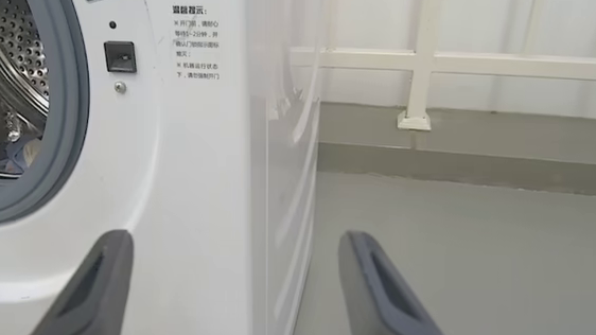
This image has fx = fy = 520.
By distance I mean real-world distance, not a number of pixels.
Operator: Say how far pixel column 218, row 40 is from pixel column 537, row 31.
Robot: It comes to 902 mm.
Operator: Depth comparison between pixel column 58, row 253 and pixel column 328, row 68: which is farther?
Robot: It's pixel column 328, row 68.
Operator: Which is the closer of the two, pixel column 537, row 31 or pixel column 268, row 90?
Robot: Going with pixel column 268, row 90.
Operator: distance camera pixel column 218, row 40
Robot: 302 mm, roughly.
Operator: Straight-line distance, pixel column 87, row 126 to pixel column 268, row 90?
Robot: Estimated: 136 mm.
